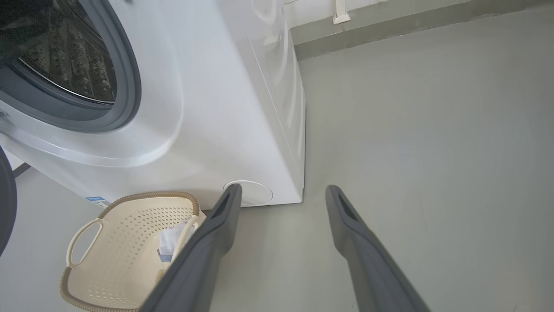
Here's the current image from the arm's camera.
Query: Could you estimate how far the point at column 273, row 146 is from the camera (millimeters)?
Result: 339 millimeters
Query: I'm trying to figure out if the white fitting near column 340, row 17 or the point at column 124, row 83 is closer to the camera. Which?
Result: the point at column 124, row 83
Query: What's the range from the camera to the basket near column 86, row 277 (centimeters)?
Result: 42.7 centimeters
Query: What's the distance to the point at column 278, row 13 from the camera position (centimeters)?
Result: 44.1 centimeters
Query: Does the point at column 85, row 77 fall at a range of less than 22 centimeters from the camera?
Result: no
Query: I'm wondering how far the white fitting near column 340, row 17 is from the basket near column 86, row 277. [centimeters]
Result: 117.3 centimeters
